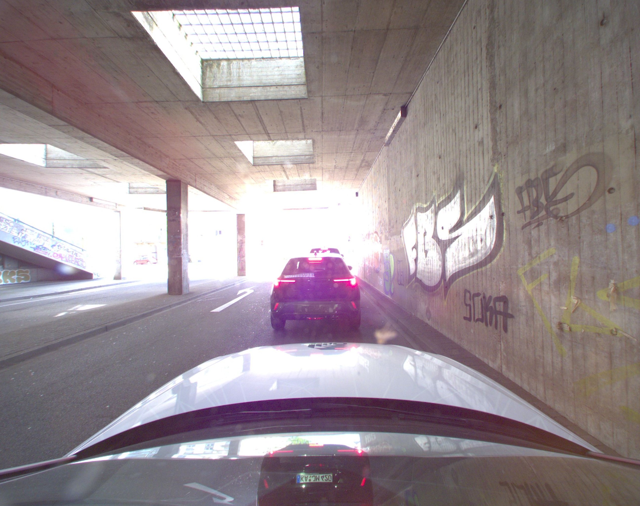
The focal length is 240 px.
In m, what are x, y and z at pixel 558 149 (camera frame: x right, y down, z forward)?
(2.02, -0.87, 2.07)

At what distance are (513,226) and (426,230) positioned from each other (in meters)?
2.12

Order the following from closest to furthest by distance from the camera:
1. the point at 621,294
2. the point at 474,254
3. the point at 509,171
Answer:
the point at 621,294 → the point at 509,171 → the point at 474,254

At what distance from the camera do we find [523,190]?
2428 mm

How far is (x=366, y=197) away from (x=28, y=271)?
63.6 feet

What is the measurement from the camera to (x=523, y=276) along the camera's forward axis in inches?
97.0

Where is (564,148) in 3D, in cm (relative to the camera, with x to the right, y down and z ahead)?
(201, -86, 201)

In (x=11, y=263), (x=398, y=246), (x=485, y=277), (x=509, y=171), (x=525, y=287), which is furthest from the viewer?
(x=11, y=263)

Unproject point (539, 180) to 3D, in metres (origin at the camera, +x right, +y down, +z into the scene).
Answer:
(2.02, -0.66, 2.26)

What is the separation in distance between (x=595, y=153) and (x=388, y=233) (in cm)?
569

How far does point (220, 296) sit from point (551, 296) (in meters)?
8.71

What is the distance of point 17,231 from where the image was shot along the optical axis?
11749 millimetres

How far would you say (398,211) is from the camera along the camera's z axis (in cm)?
644

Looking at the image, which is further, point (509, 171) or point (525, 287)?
point (509, 171)

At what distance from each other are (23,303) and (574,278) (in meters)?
14.4

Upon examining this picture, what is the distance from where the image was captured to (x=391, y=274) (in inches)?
284

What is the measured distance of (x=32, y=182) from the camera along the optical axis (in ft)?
35.0

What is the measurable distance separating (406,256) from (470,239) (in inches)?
100

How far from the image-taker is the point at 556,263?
6.91 ft

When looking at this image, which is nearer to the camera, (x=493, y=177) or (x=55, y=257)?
(x=493, y=177)

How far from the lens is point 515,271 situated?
256 cm

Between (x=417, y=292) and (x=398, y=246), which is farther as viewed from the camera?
(x=398, y=246)

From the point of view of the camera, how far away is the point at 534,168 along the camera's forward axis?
2.31m
